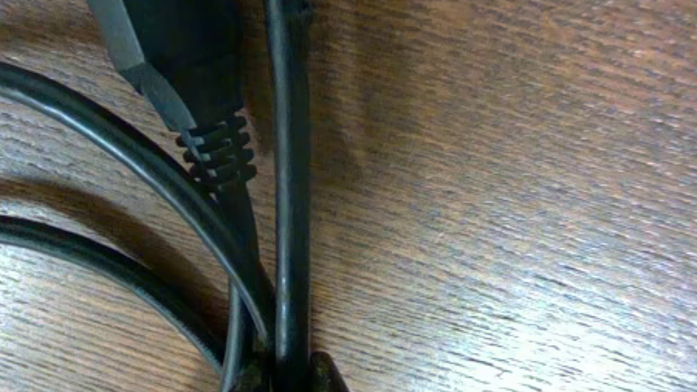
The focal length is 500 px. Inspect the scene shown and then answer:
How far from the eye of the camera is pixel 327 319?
0.102 meters

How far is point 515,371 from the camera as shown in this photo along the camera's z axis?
103 millimetres

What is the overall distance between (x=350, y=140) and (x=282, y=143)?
1.5cm

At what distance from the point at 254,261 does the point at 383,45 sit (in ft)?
0.144

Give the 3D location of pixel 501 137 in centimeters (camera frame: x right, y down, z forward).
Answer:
(2.5, -1.0, 8.9)

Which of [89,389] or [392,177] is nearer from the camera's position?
[392,177]

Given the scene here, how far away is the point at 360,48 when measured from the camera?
8.6 cm

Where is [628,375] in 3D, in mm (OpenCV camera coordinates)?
(53, 34, 101)

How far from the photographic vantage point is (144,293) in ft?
0.322

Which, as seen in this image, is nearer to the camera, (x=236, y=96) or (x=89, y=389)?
(x=236, y=96)

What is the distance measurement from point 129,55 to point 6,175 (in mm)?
51

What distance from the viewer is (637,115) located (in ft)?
0.284

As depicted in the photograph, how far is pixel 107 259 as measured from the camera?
3.81 inches

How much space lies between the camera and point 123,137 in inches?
3.26

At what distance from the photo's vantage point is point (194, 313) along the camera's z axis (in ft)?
0.335

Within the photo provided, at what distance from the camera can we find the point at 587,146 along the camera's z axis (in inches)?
3.49

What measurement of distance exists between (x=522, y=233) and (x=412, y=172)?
2.2cm

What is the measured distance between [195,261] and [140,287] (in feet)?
0.041

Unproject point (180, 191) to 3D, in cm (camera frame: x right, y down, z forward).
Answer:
(-2.9, -0.1, 8.4)

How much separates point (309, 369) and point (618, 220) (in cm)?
5.9
